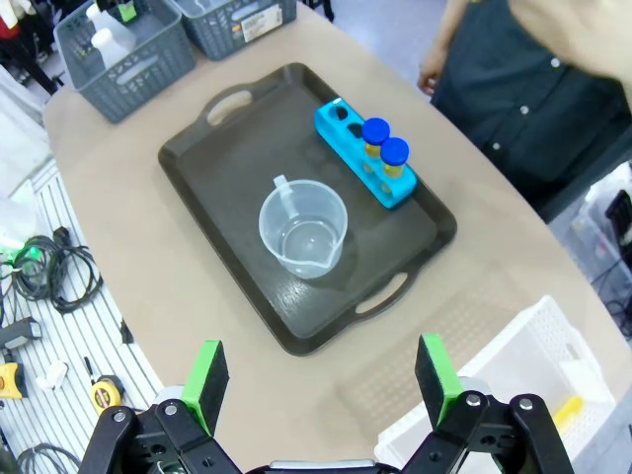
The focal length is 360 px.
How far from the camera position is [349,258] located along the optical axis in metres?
0.482

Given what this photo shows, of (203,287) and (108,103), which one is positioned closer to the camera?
(203,287)

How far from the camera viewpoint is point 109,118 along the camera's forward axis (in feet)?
1.823

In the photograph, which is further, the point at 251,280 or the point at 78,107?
the point at 78,107

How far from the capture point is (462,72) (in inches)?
20.87

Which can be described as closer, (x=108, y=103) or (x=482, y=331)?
(x=482, y=331)

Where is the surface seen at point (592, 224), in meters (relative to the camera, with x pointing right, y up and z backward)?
(1.282, 0.090, -1.318)

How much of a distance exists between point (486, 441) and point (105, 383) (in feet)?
2.151

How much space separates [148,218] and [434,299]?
17.45 inches

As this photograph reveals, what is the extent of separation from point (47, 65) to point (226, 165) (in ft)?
8.234

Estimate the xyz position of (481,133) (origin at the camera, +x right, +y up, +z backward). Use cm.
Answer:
(29.2, 19.5, -56.9)

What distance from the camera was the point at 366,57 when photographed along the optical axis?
0.584 m

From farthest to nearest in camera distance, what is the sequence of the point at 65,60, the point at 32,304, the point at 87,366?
1. the point at 32,304
2. the point at 87,366
3. the point at 65,60

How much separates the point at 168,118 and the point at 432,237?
48.3 centimetres

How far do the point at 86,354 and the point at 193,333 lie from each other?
13.09 inches

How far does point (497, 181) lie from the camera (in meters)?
0.507

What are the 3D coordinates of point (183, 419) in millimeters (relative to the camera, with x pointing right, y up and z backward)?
(-42, -56, -99)

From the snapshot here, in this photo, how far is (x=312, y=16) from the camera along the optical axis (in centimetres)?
62.4

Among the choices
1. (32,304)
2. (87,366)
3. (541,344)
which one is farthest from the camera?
(32,304)

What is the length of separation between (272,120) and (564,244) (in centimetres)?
139.4

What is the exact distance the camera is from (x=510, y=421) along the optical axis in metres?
0.095

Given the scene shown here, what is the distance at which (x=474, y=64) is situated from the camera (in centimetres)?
49.7

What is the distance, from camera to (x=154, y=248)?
19.96 inches
